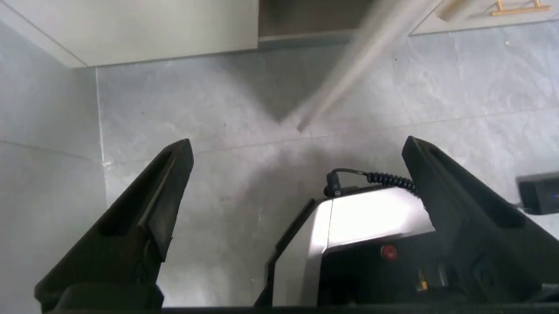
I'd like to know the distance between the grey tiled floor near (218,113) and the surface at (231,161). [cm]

Roughly 13.9 centimeters in a straight line.

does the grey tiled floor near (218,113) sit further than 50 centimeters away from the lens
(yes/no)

Yes

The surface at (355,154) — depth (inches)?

Somewhere near 32.0 inches.

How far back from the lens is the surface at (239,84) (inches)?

Somewhere near 32.0 inches.

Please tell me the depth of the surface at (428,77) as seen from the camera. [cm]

86.2 centimeters or so.

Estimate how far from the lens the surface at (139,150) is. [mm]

That's 767 millimeters.

